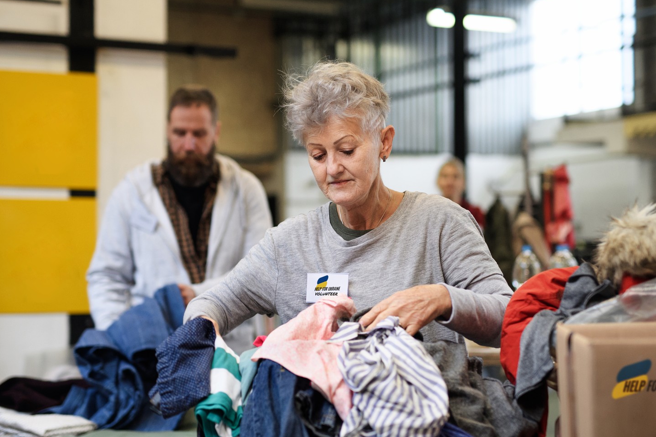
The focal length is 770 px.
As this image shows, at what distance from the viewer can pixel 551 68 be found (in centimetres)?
1324

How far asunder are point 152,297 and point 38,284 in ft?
5.49

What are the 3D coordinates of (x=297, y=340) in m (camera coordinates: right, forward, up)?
(-0.05, 1.38, -0.22)

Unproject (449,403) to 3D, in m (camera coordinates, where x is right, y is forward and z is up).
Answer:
(0.21, 1.28, -0.31)

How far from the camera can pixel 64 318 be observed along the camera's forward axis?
4052 millimetres

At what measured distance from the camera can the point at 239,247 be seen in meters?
3.05

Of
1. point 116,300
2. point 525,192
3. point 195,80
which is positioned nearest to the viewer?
point 116,300

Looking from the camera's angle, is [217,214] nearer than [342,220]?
No

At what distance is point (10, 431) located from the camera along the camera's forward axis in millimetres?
2323

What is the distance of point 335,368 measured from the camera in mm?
1296

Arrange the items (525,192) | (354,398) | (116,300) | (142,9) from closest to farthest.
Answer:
(354,398)
(116,300)
(142,9)
(525,192)

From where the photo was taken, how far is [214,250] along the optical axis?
2.96 m

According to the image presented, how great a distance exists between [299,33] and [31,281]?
9.49 meters

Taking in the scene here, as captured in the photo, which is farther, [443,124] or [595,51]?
[443,124]

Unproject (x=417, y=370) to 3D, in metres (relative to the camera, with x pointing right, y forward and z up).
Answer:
(0.14, 1.22, -0.25)

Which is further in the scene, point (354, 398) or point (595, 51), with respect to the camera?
point (595, 51)

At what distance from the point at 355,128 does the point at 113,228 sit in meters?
1.69

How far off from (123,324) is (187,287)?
0.89 ft

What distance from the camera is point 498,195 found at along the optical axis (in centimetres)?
708

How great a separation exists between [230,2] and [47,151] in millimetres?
9162

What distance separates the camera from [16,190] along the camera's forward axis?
4.01 meters

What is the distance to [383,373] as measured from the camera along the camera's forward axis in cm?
121

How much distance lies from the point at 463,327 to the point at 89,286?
1913 millimetres
